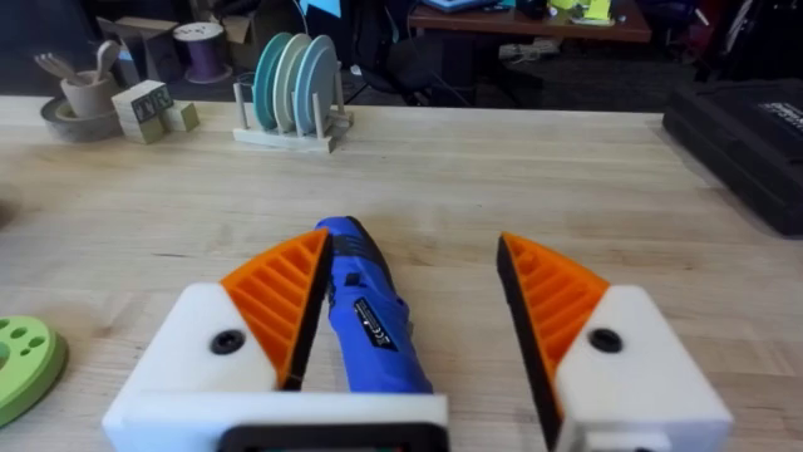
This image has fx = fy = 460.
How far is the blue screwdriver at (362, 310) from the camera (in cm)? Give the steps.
Real size ≈ 5.3 cm
Opposite edges: (329, 320), (401, 299)
Size in pixels = √((401 − 329)² + (320 − 299)²) = 75 px
Distance from the camera = focal length × real size / size in pixels = 460 × 5.3 / 75 = 32.5 cm
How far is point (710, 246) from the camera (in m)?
0.416
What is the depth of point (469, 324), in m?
0.353
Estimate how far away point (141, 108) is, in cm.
53.2
